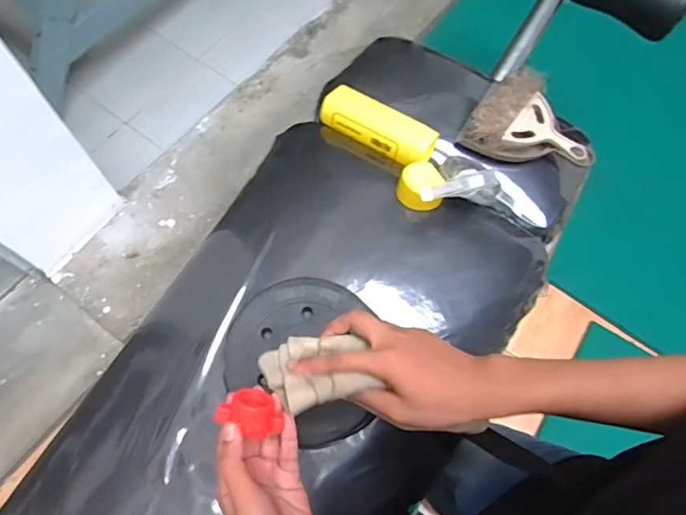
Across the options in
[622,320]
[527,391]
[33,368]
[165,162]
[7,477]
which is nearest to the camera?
[527,391]

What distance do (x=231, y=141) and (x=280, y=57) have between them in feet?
1.11

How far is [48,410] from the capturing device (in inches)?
47.37

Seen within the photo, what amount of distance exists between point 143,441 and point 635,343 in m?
1.24

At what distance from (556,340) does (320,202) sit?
96.0cm

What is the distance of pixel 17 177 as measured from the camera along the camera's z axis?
42.50 inches

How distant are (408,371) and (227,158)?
1.23 meters

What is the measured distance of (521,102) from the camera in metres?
0.80

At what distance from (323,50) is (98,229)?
3.008 ft

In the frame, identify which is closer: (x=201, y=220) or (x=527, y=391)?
(x=527, y=391)

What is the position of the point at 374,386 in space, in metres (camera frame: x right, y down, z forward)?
(0.023, 0.098, 0.370)

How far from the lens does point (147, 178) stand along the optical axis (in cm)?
142.3

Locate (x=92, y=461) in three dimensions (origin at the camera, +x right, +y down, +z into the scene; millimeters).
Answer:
(-316, 258, 599)

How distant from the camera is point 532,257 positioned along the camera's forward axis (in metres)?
0.76

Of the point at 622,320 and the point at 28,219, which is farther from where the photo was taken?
the point at 622,320

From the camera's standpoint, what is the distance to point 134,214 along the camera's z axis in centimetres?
137.9

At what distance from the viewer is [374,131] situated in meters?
0.77

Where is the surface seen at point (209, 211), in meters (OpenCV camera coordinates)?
(-0.387, -0.130, 1.404)

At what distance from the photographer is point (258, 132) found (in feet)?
5.15

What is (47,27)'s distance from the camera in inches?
59.79

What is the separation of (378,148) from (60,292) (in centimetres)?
102.4

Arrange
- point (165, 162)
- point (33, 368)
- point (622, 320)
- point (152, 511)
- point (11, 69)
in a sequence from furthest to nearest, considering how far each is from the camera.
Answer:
point (622, 320), point (165, 162), point (33, 368), point (11, 69), point (152, 511)

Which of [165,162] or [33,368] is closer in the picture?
[33,368]
